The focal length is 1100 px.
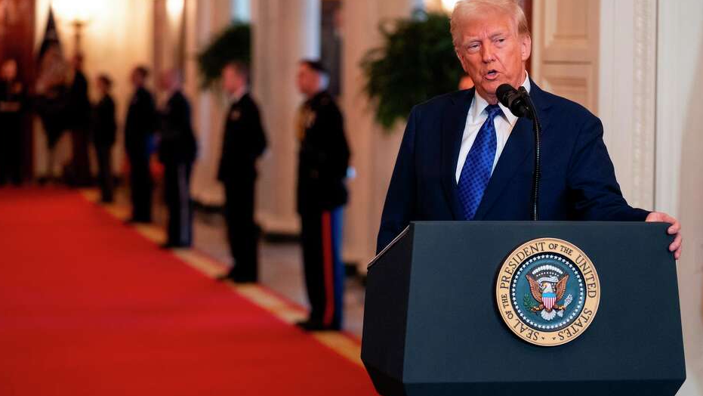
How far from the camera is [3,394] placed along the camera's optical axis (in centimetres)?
522

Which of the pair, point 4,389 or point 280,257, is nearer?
point 4,389

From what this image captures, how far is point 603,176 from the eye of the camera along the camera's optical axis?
261 cm

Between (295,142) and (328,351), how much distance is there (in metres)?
5.27

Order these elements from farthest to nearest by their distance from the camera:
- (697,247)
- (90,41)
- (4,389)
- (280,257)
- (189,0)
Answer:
(90,41), (189,0), (280,257), (4,389), (697,247)

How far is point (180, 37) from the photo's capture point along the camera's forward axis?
16435mm

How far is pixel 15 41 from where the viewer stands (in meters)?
20.1

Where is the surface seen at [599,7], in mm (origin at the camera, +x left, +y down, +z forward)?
(-864, -660, 3829)

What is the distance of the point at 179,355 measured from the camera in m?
6.22

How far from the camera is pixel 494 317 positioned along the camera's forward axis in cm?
214

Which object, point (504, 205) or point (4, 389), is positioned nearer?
point (504, 205)

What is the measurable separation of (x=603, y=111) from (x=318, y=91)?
3619 mm

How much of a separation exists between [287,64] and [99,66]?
9.68 m

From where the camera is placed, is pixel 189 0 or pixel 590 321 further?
pixel 189 0

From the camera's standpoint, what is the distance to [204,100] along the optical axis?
1532 centimetres

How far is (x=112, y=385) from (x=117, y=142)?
15063mm

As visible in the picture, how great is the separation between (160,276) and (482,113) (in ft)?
23.3

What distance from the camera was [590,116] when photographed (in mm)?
2684

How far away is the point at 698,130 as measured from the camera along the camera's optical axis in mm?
3825

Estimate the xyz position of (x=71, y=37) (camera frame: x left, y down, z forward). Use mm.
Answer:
(5114, -2929, 20131)

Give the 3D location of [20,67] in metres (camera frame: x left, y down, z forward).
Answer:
(6.02, -2.36, 20.02)

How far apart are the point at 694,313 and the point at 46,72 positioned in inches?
661

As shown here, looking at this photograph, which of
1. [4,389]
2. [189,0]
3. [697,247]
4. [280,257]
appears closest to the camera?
[697,247]
